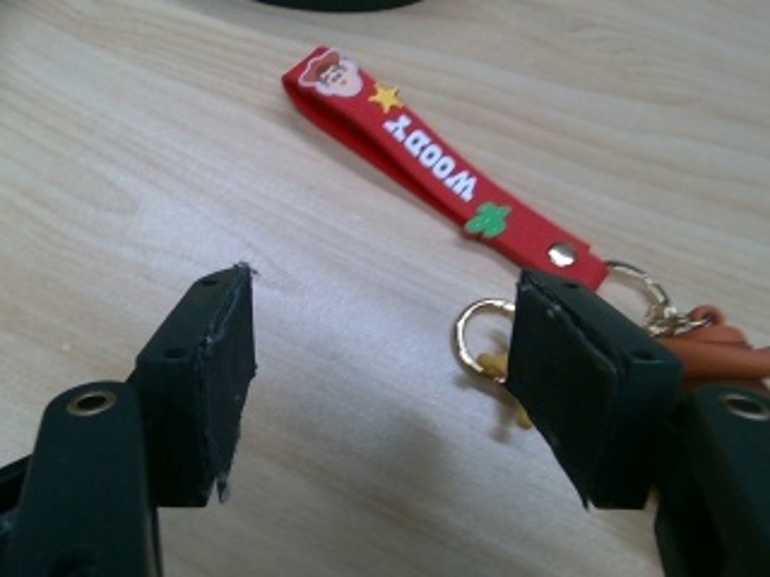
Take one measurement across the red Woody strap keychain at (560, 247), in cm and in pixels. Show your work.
True size ≈ 13.9 cm
Edge pixels: (284, 77), (769, 376)
Size in the image = √((769 - 284)² + (376 - 77)²) = 570 px
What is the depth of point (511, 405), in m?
0.130
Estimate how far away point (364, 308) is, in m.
0.137
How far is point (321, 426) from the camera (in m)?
0.122
